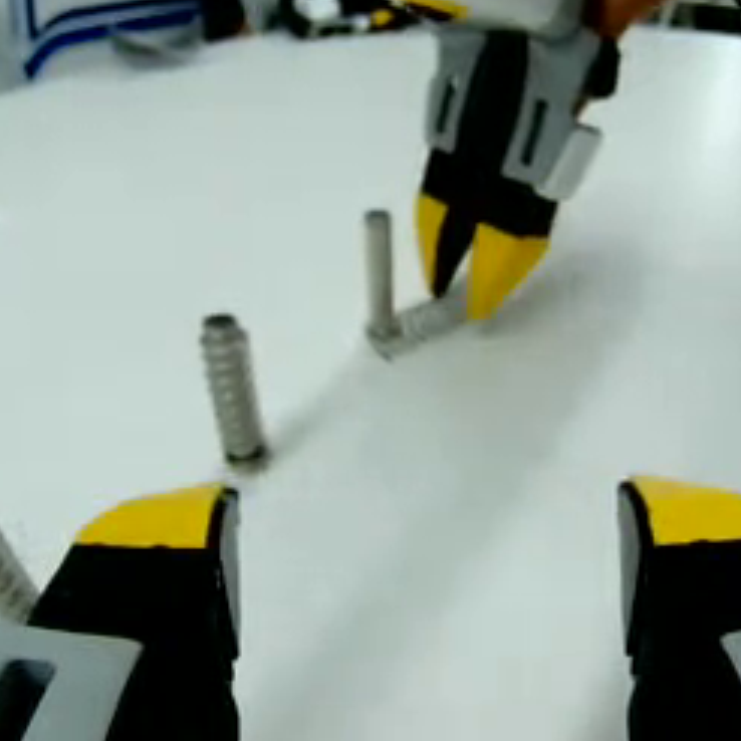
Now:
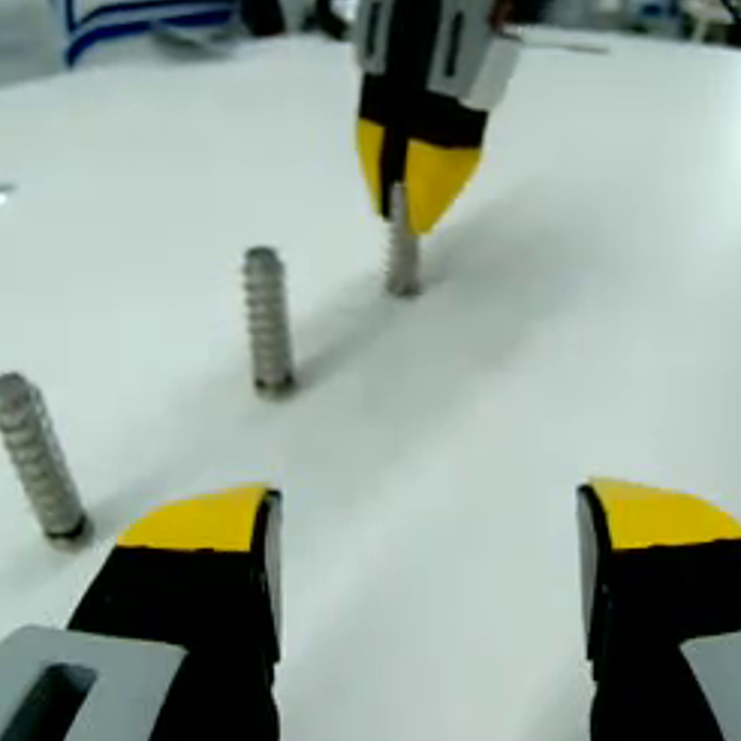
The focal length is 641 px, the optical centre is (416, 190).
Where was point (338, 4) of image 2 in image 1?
[303, 2]
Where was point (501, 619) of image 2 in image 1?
[514, 708]
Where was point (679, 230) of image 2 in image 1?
[670, 243]
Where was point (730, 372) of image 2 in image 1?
[736, 408]
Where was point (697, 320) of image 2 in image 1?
[697, 350]
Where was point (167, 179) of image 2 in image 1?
[131, 207]
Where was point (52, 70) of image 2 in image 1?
[13, 84]
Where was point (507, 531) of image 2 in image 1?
[514, 611]
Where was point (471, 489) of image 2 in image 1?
[473, 565]
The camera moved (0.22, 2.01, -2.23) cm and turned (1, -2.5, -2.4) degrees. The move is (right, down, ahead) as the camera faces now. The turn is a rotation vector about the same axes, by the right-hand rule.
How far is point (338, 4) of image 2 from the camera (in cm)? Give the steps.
In image 1: (303, 2)
Lens distortion: small
Corrected for the turn = (303, 2) rotated by (-1, 2.5, 2.4) degrees = (340, 11)
Shift in y = 11 - 4 = 7 px, too small to triangulate
Depth ≈ 132.9 cm
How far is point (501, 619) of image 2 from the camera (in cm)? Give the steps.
In image 1: (514, 708)
Lens distortion: too large to triangulate
Depth ≈ 13.7 cm
